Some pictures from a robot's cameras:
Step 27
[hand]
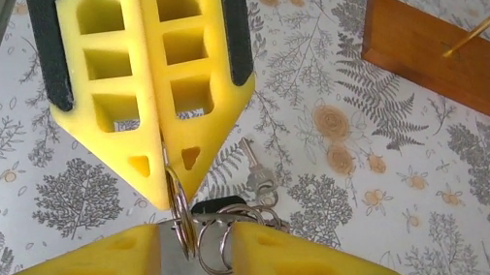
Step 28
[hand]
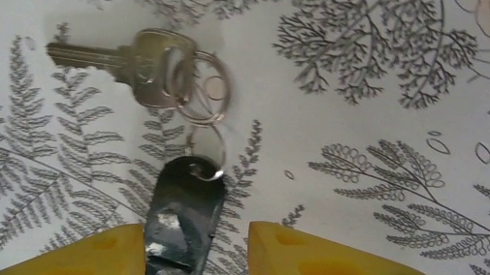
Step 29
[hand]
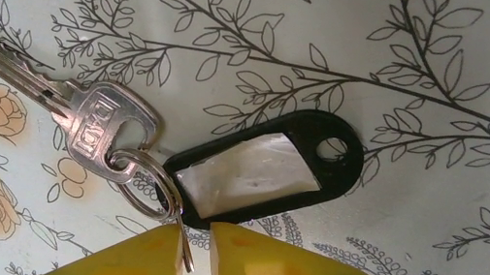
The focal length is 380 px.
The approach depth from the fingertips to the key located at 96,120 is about 1.3 cm.
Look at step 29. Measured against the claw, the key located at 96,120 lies left.
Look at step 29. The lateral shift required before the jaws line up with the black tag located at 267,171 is 1.6 cm to the right.
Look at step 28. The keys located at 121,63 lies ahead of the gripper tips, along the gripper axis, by 4.7 cm.
